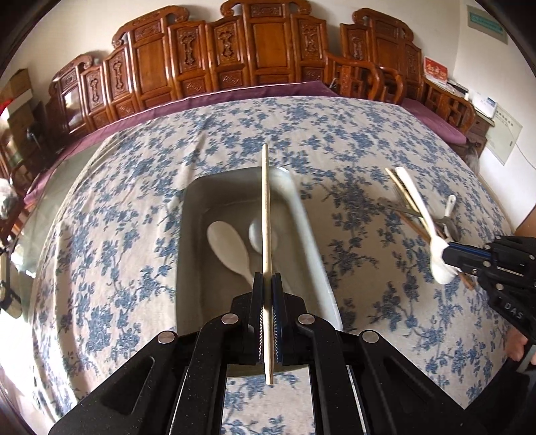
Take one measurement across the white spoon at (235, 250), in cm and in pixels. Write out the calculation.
True size ~ 3.1 cm
Edge pixels: (220, 261), (245, 245)
Size in the image = sqrt((245 - 220)**2 + (261 - 245)**2) = 30 px
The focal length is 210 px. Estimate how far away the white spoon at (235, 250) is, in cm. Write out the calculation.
Depth = focal length * true size / size in the image = 210 * 3.1 / 30 = 21.7 cm
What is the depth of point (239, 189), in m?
0.252
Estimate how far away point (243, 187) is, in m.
0.250
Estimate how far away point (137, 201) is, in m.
0.288
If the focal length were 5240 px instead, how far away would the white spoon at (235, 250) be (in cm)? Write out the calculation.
Depth = focal length * true size / size in the image = 5240 * 3.1 / 30 = 541.5 cm
